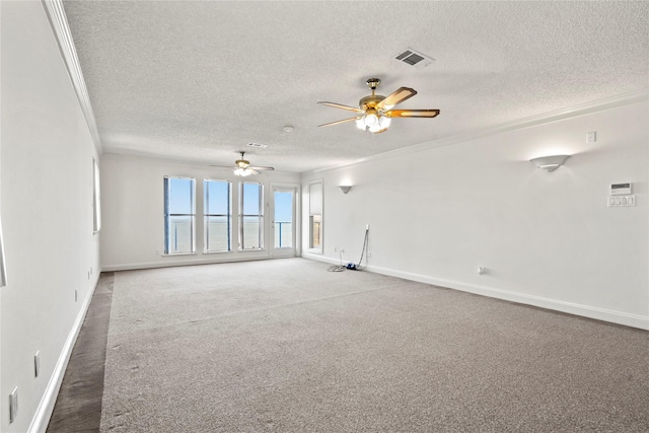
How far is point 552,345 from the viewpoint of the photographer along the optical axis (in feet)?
10.2

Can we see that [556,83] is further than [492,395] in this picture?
Yes

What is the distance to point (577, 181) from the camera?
407 centimetres

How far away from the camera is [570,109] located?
4.04 m

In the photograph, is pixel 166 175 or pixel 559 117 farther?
pixel 166 175

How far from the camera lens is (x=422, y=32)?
7.96 feet

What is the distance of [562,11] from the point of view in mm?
2197

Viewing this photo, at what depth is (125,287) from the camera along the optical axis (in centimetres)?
543

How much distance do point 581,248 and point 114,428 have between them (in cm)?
500

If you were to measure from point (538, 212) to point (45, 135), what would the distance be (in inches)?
209

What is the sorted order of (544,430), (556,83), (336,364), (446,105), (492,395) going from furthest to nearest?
(446,105) → (556,83) → (336,364) → (492,395) → (544,430)

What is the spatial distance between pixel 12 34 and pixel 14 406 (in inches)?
66.2

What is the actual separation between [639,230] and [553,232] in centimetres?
83

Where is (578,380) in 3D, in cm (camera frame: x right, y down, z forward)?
(191, 123, 243)

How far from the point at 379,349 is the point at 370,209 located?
179 inches

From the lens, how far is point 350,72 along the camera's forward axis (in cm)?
307

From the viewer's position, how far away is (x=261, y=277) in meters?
6.43

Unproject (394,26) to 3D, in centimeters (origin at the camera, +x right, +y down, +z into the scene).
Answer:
(51, -138, 235)

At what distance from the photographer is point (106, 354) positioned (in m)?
2.86

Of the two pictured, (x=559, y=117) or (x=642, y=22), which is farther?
(x=559, y=117)

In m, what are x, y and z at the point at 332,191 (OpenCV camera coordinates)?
(0.20, -0.67, 8.52)

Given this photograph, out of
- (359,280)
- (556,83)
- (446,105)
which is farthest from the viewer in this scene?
(359,280)

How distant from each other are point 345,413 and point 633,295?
3.75m
